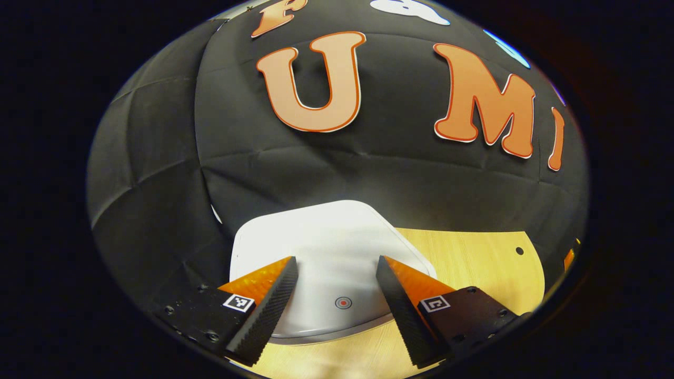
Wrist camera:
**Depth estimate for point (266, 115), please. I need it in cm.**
45.6 centimetres

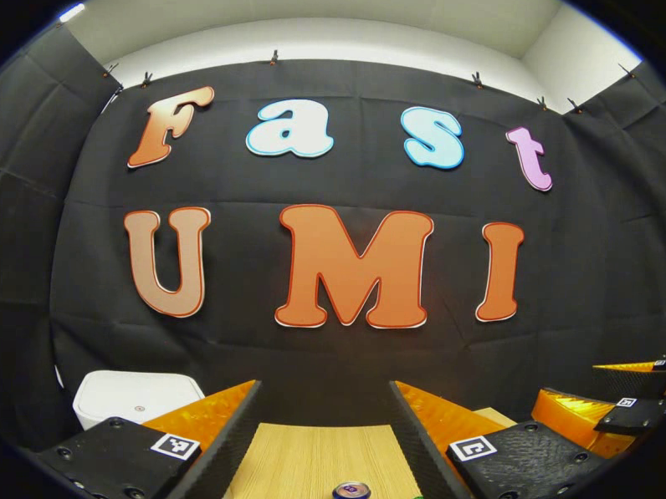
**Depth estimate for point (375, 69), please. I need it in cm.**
73.7 centimetres

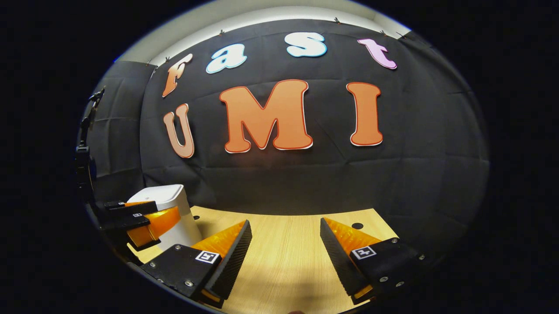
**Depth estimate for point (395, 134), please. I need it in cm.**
42.5 centimetres

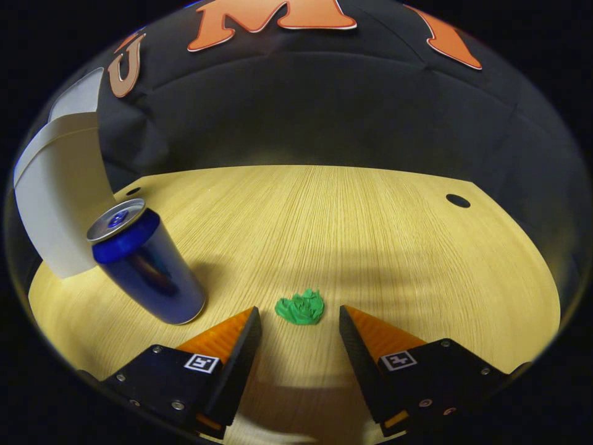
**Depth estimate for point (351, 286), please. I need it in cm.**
16.8 centimetres

